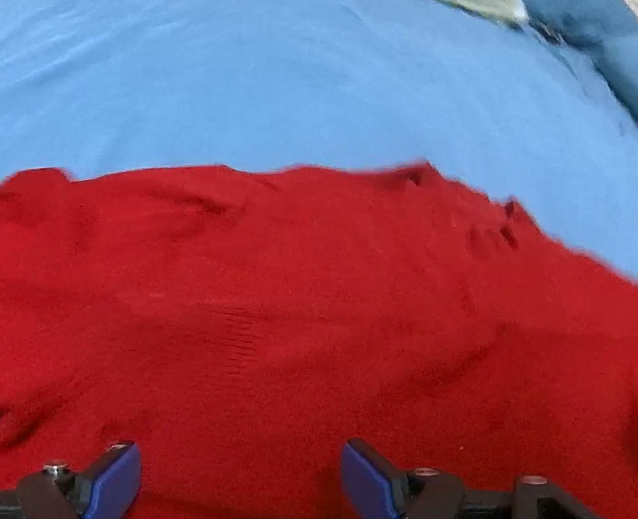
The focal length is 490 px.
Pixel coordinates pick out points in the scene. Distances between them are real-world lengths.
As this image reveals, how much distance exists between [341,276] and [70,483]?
0.157 meters

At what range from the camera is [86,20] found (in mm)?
385

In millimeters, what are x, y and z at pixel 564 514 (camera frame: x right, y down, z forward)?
(51, 47, 78)

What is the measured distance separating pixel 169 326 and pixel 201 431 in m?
0.043

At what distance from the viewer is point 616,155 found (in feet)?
1.947

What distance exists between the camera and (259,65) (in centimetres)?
39.1

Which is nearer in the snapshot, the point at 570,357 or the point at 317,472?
the point at 317,472

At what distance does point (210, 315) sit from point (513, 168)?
1.070 ft

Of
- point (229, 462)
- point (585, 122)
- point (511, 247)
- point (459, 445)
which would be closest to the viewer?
point (229, 462)

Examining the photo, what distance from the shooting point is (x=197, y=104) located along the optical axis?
0.315 meters

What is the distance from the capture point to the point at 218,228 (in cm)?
22.6

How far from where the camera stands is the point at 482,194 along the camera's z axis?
13.49 inches

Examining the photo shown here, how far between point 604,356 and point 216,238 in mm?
231

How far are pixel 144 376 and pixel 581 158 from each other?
1.755 ft

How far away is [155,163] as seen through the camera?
257 mm

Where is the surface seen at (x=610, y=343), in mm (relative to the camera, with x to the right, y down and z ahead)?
(186, 44, 266)

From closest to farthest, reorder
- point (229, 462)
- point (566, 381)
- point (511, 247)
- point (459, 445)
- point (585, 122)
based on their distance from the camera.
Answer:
point (229, 462), point (459, 445), point (566, 381), point (511, 247), point (585, 122)

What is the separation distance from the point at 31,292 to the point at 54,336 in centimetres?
2.7

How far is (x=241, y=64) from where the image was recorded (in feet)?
1.251

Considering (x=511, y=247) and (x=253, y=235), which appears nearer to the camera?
(x=253, y=235)

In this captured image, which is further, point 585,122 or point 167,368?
point 585,122

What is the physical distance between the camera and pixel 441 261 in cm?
26.3

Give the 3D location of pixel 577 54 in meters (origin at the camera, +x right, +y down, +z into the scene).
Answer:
(0.671, -0.538, 1.045)
